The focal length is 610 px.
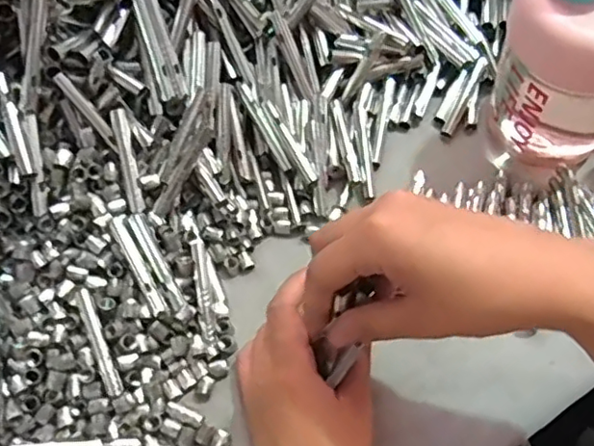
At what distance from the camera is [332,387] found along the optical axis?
0.33m

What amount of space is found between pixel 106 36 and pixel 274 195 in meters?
0.14

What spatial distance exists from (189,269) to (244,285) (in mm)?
37

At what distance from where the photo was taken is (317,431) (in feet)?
1.03

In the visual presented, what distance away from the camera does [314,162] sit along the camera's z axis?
420 mm

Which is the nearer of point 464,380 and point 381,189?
point 464,380

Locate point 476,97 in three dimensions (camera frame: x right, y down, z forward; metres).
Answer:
(0.137, -0.094, 0.452)

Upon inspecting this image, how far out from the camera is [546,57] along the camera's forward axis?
0.34 m

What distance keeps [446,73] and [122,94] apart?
23.6cm

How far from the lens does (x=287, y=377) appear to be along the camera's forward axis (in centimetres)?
31.9

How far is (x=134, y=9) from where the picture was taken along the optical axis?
401mm

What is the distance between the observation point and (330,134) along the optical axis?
0.44m

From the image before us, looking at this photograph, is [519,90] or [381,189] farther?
[381,189]

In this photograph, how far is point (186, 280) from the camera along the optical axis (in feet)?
1.29

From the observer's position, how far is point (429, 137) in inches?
17.77

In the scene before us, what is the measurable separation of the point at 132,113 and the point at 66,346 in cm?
15.2

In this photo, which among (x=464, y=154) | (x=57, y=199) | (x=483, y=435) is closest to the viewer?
(x=483, y=435)

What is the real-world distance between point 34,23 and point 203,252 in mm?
164

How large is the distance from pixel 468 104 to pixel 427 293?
0.25m

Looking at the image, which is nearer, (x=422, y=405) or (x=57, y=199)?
(x=422, y=405)

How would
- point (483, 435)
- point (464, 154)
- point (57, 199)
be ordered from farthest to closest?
point (464, 154)
point (57, 199)
point (483, 435)

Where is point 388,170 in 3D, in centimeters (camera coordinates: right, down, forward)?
(6.8, -3.8, 43.7)

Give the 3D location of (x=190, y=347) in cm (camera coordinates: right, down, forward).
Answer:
(-6.3, 7.7, 37.7)
